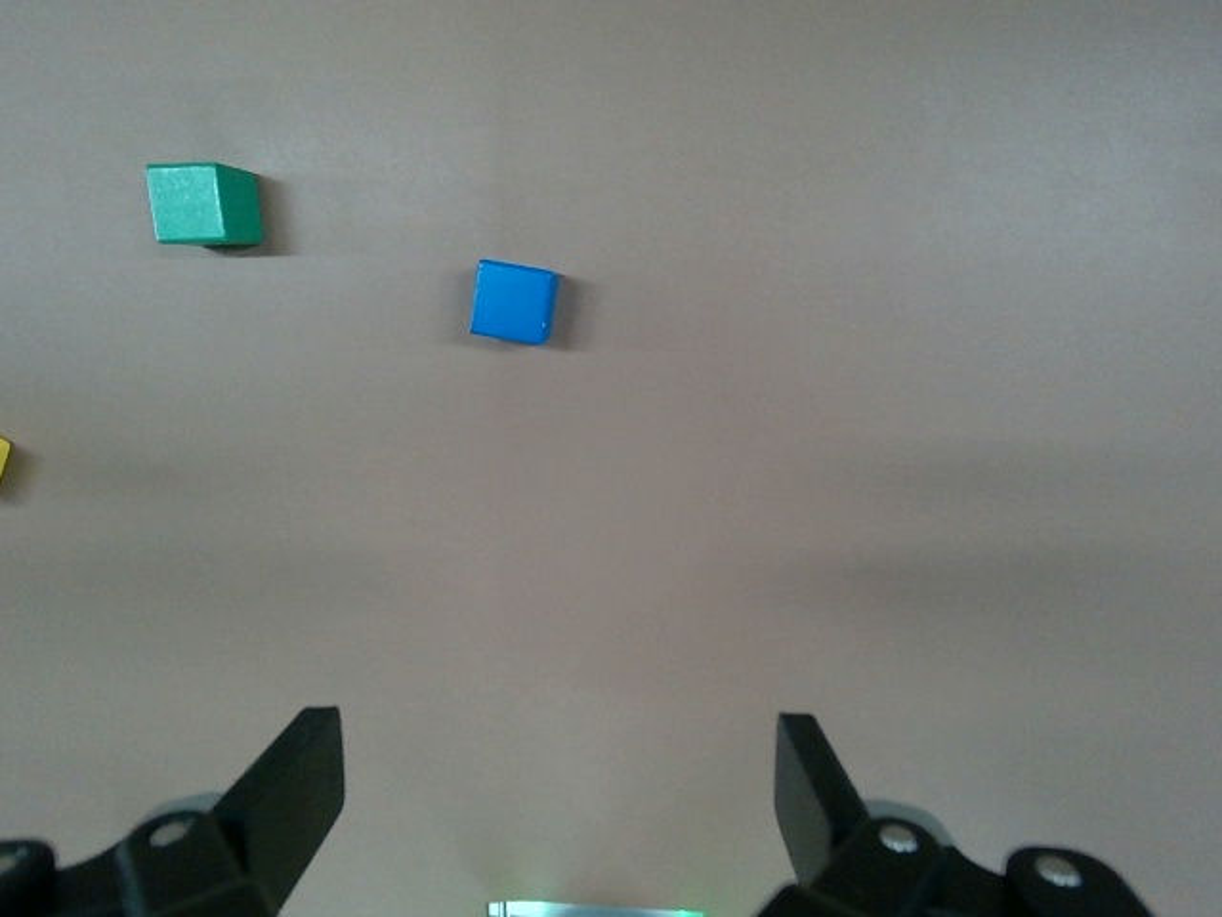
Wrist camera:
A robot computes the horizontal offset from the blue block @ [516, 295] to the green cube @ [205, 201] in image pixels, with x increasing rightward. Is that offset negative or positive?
negative
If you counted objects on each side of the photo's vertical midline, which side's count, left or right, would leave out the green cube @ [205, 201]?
right
